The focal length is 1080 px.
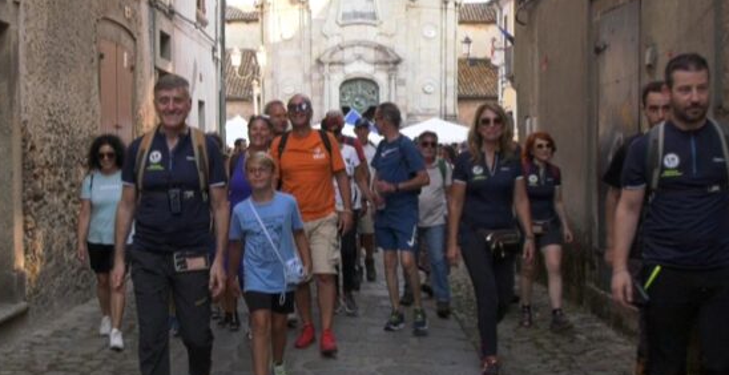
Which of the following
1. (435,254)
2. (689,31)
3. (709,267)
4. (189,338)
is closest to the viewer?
(709,267)

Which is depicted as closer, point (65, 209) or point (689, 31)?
point (689, 31)

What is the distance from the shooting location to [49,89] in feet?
31.7

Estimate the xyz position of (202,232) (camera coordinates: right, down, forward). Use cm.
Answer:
(-83, 23, 560)

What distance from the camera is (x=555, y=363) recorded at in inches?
301

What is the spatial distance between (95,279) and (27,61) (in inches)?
119

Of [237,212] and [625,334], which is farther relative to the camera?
[625,334]

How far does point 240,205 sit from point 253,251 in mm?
316

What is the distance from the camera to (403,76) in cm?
4815

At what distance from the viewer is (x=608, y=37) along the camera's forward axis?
9.86 metres

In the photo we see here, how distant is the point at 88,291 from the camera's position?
11.0m

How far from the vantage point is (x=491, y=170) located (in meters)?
7.15

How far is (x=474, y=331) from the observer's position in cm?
895

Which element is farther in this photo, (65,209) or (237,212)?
(65,209)

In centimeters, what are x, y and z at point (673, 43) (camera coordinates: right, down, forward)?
(228, -107, 799)

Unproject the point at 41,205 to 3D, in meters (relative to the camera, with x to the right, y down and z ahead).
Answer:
(-2.79, 0.16, 9.44)

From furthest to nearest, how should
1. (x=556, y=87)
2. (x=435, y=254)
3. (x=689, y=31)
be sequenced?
(x=556, y=87) → (x=435, y=254) → (x=689, y=31)

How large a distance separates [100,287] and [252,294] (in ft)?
8.61

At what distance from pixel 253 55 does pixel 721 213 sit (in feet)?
181

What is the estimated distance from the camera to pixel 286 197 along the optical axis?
21.7 feet

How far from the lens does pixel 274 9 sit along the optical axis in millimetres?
48676

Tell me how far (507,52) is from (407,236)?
2431 cm

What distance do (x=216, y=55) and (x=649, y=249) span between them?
17727mm
